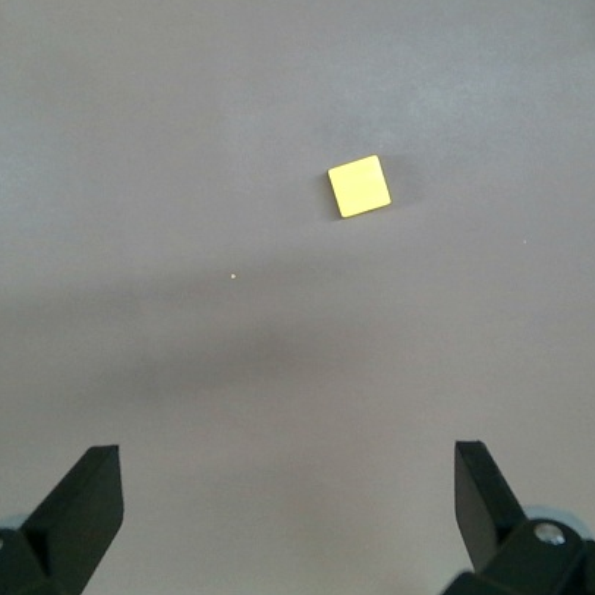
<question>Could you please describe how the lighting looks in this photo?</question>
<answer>Soft and slightly uneven</answer>
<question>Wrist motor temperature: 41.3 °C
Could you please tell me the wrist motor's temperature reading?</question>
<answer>41.3 °C</answer>
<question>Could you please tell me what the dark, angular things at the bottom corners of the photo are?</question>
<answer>They appear to be the two fingers of the gripper.</answer>
<question>What does the yellow block at pixel (359, 185) measure across in cm? Format: JSON</question>
<answer>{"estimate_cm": 5.4}</answer>
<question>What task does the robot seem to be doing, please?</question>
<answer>Possibly reaching to pick something up</answer>
